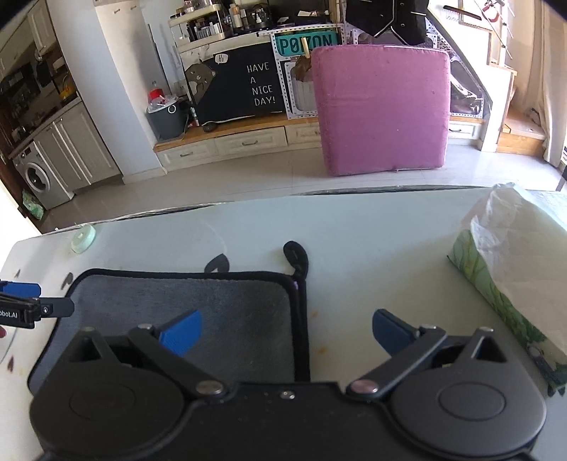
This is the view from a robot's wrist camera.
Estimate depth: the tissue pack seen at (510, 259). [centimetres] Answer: Approx. 13.2 cm.
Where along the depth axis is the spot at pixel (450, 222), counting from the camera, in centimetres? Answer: Approx. 23.7 cm.
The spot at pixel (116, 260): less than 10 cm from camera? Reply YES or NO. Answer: NO.
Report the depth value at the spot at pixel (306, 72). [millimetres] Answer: Approx. 1221 mm.
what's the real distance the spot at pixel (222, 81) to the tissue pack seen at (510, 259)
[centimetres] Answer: Approx. 171.6 cm.
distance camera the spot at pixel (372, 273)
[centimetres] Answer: Approx. 22.0 cm.
